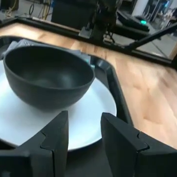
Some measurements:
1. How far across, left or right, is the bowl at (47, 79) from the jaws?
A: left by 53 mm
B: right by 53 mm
A
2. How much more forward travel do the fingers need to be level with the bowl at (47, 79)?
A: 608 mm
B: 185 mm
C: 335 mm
B
